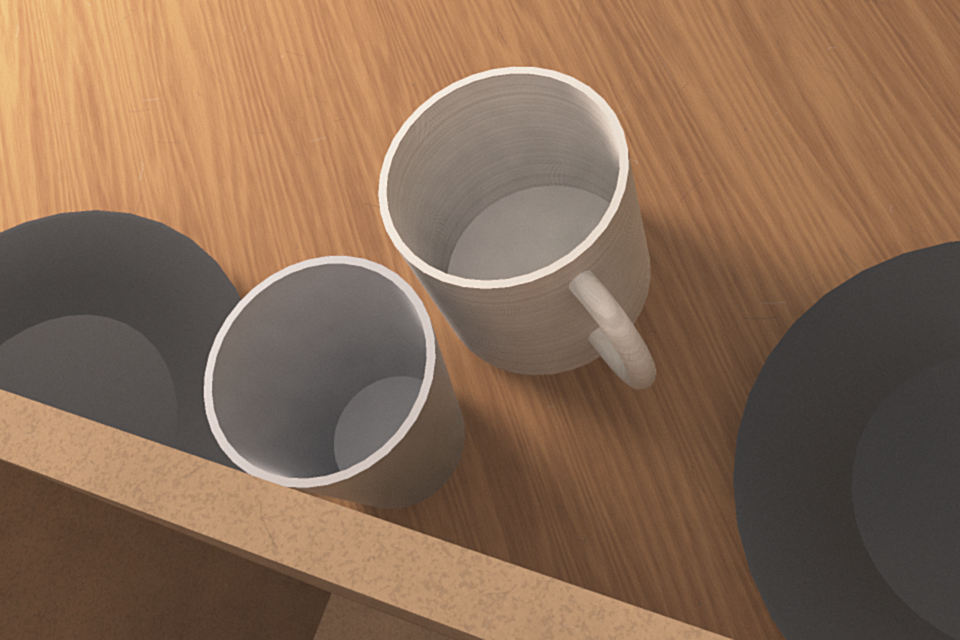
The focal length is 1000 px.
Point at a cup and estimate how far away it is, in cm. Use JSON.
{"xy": [335, 386], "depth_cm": 41.5}
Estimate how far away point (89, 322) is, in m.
0.477
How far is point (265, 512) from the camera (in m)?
0.179
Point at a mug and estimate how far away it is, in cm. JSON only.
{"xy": [518, 212], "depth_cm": 44.3}
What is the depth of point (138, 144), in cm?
52.0
